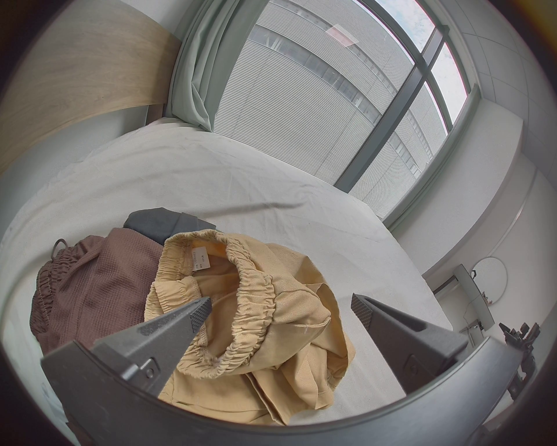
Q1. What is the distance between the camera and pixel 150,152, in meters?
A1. 0.36

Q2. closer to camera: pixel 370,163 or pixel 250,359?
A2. pixel 250,359

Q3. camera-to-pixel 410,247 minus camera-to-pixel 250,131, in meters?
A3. 0.59

